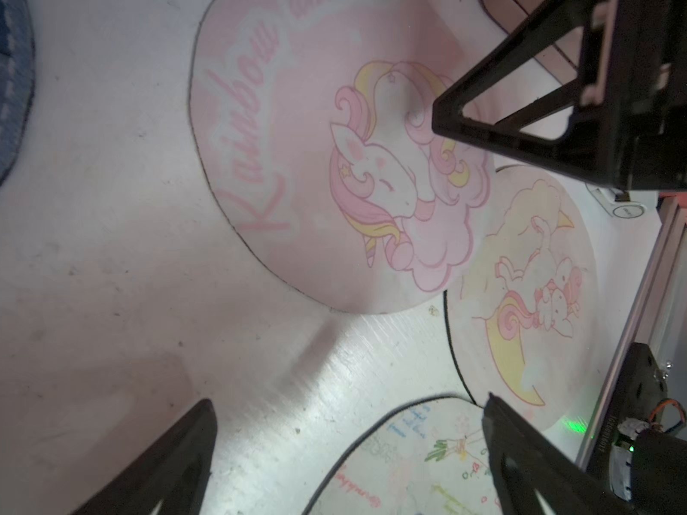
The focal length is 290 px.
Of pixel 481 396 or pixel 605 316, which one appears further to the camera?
pixel 605 316

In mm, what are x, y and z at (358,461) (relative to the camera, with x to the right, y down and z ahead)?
(7, 91, 139)

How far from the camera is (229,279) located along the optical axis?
0.391 ft

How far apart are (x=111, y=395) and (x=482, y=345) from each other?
186mm

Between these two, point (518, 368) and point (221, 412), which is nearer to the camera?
point (221, 412)

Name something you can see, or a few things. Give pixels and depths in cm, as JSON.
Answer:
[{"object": "pink unicorn coaster", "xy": [312, 156], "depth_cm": 13.8}, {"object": "butterfly coaster", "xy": [415, 459], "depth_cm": 15.4}]

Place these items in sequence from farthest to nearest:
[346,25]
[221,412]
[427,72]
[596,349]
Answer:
[596,349] → [427,72] → [346,25] → [221,412]

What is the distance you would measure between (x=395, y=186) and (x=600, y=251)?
23.0cm

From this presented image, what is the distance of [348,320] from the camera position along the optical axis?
142mm

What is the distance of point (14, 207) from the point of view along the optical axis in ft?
0.300

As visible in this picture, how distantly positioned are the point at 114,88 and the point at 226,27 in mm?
51

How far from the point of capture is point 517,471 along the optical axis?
78 mm

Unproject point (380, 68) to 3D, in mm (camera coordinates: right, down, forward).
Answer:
(21, -99, 159)

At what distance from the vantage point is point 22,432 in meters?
0.090

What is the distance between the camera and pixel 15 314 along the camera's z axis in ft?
0.297

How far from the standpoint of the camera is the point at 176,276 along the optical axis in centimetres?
11.1

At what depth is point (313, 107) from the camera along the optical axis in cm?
13.9
